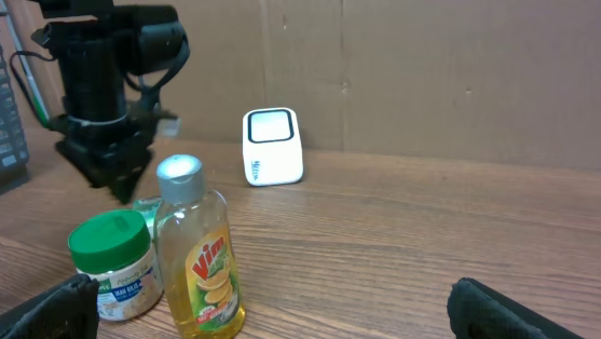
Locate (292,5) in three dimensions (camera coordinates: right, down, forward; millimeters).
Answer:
(-13, -269, 572)

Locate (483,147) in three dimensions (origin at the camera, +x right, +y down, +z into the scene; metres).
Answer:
(0.291, -0.035, 0.570)

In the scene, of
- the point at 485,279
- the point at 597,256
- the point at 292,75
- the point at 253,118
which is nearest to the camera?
the point at 485,279

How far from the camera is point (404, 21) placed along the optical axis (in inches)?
20.85

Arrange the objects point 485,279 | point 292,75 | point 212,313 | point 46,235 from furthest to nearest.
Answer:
point 292,75 > point 46,235 > point 485,279 > point 212,313

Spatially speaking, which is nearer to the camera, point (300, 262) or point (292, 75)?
point (300, 262)

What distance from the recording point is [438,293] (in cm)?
33.5

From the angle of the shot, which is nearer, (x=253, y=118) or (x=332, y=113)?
(x=253, y=118)

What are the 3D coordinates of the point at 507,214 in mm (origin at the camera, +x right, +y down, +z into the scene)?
(257, 55, 446)

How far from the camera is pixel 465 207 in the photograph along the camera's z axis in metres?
0.463

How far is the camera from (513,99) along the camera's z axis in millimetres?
527

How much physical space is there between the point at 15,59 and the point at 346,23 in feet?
3.053

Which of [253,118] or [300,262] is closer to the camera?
[300,262]

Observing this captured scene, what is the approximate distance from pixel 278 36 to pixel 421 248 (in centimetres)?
41.8

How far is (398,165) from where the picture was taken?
1.921 feet

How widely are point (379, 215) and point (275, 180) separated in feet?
0.545

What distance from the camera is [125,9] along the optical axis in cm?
31.9

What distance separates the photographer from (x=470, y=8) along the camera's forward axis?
1.626 ft

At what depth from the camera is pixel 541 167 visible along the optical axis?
1.805 feet

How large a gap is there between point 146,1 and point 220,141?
1.019ft

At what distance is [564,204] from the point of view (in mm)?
457

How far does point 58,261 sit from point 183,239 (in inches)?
10.48

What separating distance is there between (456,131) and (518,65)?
123mm
